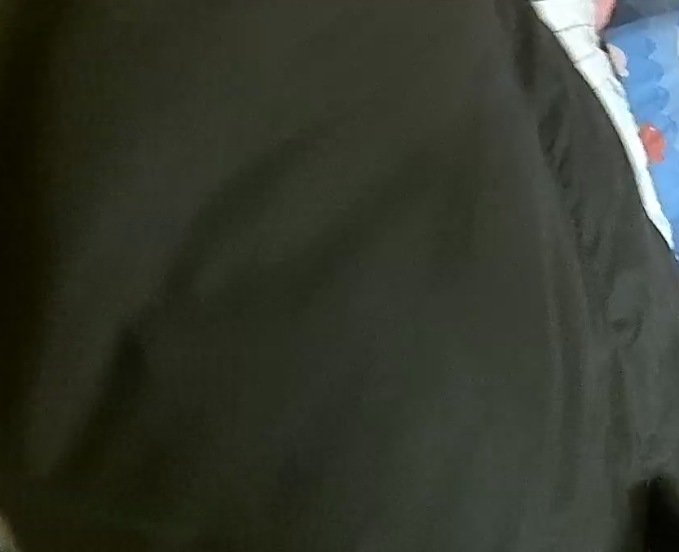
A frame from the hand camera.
Q: How far away does pixel column 51, row 360 sit from the point where this was shot, in millimetres?
A: Around 76 mm
Q: Give me the range from the camera to pixel column 173, row 312. (Unit: millimetres)
A: Around 85 mm
Q: Judge whether pixel column 75, row 532 lies more than 30 mm away from the camera. (Y/N)
A: Y
Q: Depth estimate for pixel column 176, row 519, please. (Unit: millimetres)
A: Around 74 mm
